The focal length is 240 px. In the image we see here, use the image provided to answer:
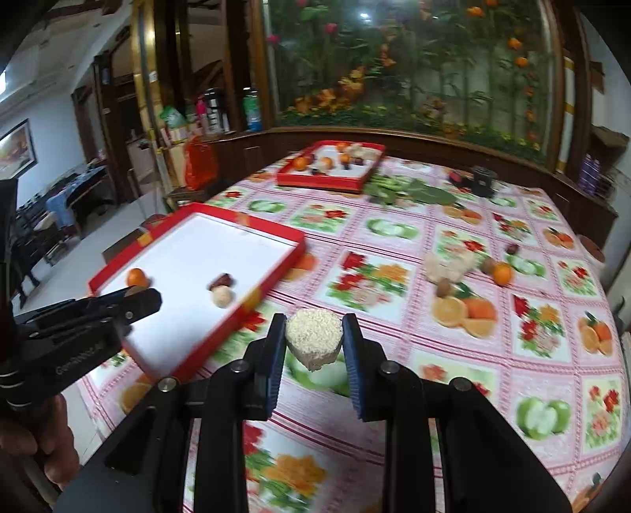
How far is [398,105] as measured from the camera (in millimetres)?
1095

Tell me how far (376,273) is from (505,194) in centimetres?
48.7

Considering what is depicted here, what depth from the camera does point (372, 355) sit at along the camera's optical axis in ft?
0.267

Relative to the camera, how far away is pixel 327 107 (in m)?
1.225

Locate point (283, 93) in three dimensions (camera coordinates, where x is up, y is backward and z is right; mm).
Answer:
(1079, -1297, -189)

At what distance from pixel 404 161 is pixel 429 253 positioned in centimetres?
41.2

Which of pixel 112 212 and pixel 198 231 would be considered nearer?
pixel 198 231

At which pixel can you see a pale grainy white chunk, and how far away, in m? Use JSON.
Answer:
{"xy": [313, 338], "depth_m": 0.109}

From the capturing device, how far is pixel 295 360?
0.215m

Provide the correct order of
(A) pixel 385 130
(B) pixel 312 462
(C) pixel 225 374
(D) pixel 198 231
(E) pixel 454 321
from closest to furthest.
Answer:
(C) pixel 225 374
(B) pixel 312 462
(E) pixel 454 321
(D) pixel 198 231
(A) pixel 385 130

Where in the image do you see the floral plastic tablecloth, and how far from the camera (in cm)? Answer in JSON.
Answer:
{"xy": [492, 355], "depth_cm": 18.7}

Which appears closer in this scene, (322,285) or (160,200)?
(322,285)

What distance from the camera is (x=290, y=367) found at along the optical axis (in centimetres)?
21.0

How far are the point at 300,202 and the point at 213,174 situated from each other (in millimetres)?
1286

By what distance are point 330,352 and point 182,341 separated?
198 mm

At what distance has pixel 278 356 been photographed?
88mm

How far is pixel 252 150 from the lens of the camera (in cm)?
145.8

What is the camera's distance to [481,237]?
340 mm

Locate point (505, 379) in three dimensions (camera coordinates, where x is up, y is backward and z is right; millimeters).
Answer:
(-119, -163, 193)
